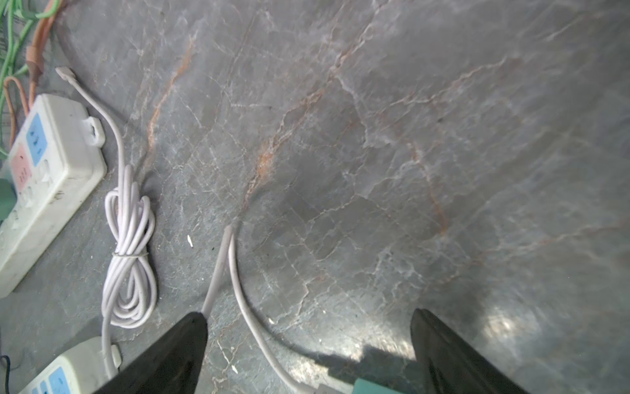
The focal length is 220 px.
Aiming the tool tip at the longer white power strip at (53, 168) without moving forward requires 9 in to the left and 1 in up.
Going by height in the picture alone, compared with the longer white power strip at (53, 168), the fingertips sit lower.
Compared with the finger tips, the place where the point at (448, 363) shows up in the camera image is lower.
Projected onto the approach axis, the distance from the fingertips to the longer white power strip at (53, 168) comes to 4 in.
